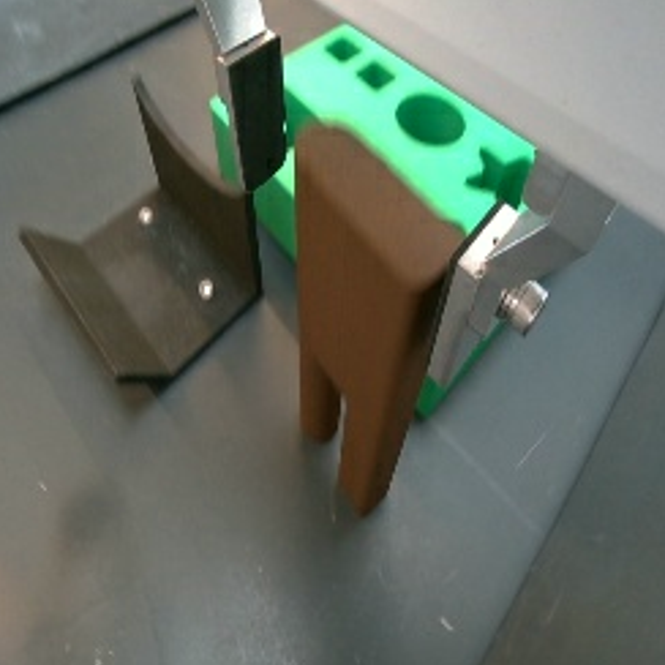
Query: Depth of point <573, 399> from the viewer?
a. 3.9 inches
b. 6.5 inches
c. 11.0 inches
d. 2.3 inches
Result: c
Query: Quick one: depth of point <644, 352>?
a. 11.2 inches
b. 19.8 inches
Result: a
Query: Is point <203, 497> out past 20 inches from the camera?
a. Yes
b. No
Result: b
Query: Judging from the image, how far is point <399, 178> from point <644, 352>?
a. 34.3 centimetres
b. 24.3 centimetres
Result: b
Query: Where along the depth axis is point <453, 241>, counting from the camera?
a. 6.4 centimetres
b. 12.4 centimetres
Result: b
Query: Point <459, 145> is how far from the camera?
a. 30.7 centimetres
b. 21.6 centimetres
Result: a
